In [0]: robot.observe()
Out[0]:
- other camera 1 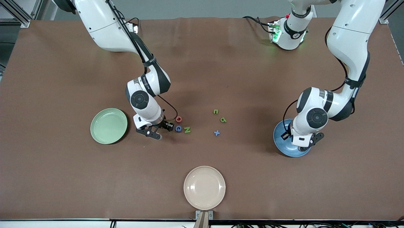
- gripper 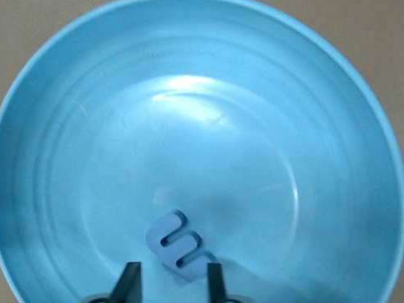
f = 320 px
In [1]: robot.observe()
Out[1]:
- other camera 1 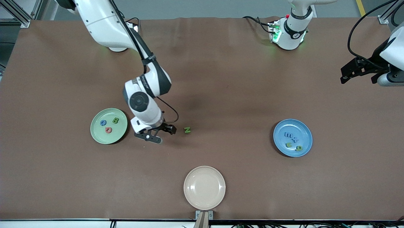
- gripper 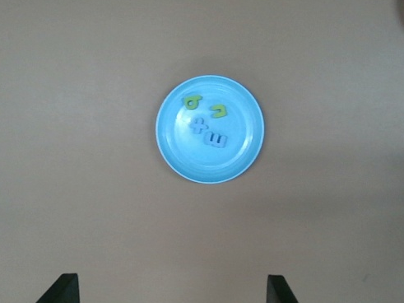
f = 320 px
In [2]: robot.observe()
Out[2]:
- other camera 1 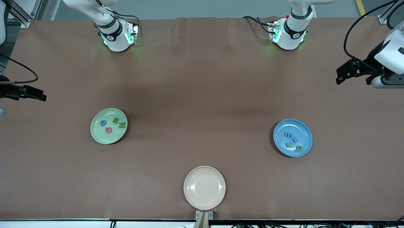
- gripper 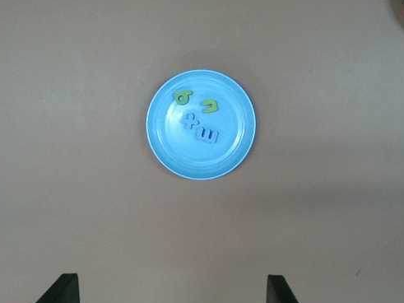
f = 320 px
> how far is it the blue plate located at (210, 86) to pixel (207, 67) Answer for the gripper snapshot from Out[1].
Approximately 0.039 meters
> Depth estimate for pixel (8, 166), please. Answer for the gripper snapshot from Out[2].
Approximately 0.612 meters
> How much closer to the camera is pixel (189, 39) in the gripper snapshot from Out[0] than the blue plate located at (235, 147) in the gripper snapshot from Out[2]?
0.455 meters
